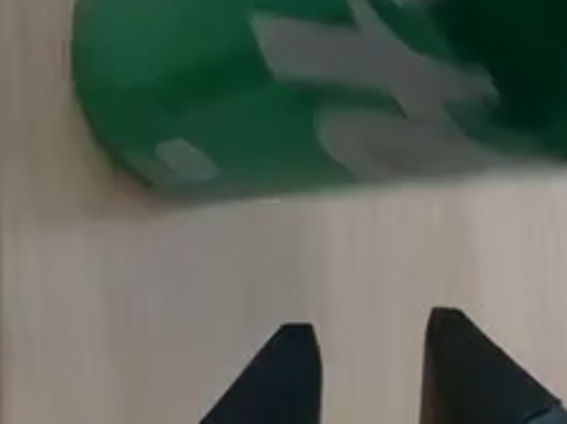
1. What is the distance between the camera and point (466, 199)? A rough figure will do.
Maybe 25 cm.
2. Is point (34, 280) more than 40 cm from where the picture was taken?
No
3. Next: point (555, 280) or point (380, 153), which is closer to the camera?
Point (380, 153), I think.
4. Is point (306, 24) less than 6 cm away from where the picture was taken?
No
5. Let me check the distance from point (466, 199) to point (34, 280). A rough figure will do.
Estimated: 14 cm.
